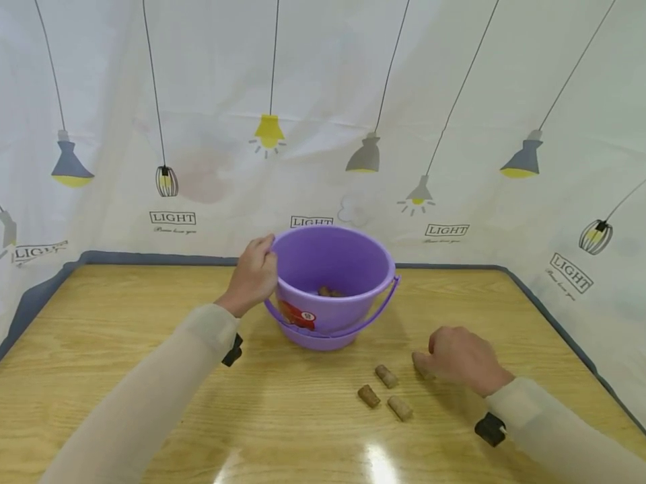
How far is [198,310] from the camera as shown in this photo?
16.42 inches

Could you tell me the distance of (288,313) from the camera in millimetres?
545

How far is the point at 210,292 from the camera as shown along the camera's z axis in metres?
0.701

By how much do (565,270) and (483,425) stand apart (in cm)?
38.8

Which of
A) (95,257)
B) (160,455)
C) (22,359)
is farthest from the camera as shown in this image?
(95,257)

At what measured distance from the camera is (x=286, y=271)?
0.605 m

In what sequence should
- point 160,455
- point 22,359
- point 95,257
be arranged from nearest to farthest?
1. point 160,455
2. point 22,359
3. point 95,257

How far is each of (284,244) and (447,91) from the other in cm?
38.1

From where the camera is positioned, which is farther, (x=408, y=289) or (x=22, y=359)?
(x=408, y=289)

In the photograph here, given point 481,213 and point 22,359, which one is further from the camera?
point 481,213

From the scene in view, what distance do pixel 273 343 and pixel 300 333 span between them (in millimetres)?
90

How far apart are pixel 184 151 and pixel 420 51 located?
0.423 m

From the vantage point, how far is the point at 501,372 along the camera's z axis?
45.4 cm

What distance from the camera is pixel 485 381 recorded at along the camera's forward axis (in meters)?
0.441

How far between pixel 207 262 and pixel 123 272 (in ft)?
0.602

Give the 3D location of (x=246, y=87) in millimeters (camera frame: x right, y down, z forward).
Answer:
(-125, -282, 545)

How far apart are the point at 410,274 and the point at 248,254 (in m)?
0.445

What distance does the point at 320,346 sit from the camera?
23.35 inches

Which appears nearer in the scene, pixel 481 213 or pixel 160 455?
pixel 160 455

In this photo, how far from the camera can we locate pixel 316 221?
28.55 inches

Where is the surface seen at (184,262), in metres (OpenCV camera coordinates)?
(-0.315, 0.051, 0.742)

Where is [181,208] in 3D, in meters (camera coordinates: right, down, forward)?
(-0.287, -0.076, 0.661)

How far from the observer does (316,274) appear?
2.029ft
